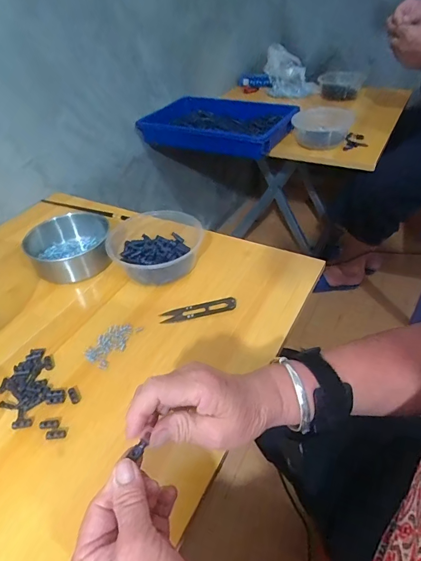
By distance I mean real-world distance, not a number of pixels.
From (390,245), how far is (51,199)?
77.4cm

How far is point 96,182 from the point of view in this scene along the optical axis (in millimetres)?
812

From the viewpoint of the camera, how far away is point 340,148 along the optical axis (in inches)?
30.39

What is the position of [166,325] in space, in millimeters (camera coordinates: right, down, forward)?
(-57, 58, 468)

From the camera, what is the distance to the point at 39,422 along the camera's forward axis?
0.376 m

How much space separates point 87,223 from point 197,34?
0.654 m

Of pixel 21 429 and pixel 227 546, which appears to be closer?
pixel 21 429

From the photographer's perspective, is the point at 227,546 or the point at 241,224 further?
the point at 241,224

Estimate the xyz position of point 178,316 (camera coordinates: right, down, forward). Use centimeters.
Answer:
(-4.2, 4.7, 47.8)

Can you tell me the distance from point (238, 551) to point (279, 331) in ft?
1.553

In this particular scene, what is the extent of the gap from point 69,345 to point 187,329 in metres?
0.148

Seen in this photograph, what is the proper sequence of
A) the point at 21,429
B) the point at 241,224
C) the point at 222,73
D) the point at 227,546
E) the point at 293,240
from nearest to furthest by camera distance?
the point at 21,429, the point at 227,546, the point at 222,73, the point at 293,240, the point at 241,224

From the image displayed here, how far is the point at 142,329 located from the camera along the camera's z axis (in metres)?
0.467

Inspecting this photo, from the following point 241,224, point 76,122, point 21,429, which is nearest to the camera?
point 21,429

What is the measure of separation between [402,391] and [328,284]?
836 mm

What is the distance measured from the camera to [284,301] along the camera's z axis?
19.49 inches

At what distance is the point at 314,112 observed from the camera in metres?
0.803

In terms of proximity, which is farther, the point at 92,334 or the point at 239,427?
the point at 92,334

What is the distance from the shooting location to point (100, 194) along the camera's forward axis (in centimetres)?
83.4

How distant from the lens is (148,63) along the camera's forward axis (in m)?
0.810

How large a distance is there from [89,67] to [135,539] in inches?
30.26

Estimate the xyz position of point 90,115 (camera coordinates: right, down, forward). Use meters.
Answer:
(-0.248, -0.340, 0.748)

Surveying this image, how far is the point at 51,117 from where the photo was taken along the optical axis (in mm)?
669
